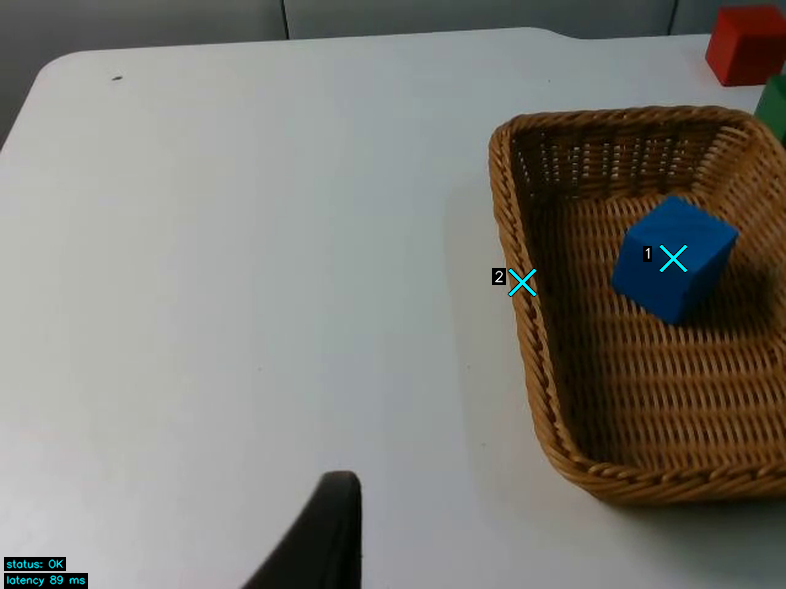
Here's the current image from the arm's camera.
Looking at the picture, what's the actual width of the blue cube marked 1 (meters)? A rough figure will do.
0.07m
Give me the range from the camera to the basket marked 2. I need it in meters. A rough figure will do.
0.45m
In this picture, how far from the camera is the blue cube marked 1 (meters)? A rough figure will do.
0.46m
